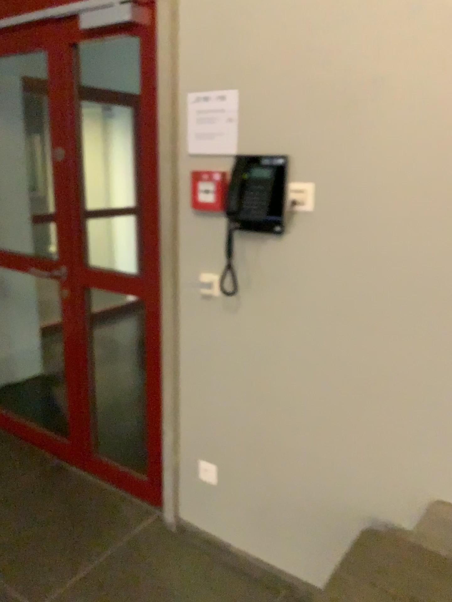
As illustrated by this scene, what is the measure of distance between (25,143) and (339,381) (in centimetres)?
275

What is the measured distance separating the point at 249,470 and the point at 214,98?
1.38 meters

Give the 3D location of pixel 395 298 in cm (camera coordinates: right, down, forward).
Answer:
(51, 1, 152)

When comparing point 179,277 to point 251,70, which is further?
point 179,277

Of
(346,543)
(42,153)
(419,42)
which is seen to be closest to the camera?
(419,42)

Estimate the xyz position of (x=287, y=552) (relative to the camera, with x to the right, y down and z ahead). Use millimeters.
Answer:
(238, 990, 1959)

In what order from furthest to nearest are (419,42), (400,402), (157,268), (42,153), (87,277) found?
1. (42,153)
2. (87,277)
3. (157,268)
4. (400,402)
5. (419,42)

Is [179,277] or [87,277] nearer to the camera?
[179,277]

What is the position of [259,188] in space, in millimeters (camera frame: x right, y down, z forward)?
(106, -334, 1605)

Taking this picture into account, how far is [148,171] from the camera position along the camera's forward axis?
193 centimetres

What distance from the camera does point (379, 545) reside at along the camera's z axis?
5.16 feet

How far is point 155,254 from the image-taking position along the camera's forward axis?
2.04m

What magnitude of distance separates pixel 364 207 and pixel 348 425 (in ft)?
2.36

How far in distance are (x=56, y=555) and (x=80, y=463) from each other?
593 millimetres

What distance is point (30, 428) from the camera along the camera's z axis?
300cm

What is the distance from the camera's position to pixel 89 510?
2369 millimetres

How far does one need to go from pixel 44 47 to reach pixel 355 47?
1437 mm

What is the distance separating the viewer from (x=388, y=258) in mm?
1512

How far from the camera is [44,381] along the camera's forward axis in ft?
12.0

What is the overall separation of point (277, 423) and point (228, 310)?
45 cm

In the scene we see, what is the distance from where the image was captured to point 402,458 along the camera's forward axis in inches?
63.4

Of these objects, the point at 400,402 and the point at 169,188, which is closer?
the point at 400,402

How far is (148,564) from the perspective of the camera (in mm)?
2059
